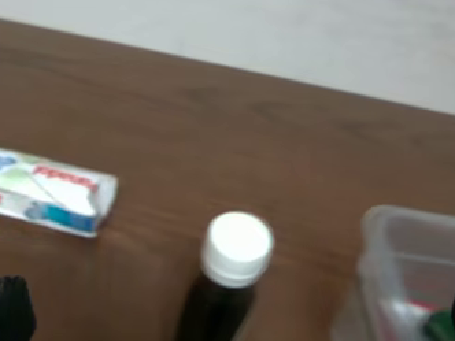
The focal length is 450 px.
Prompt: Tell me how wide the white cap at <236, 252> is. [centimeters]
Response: Roughly 3.0 cm.

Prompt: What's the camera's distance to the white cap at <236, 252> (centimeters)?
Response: Roughly 19.5 cm.

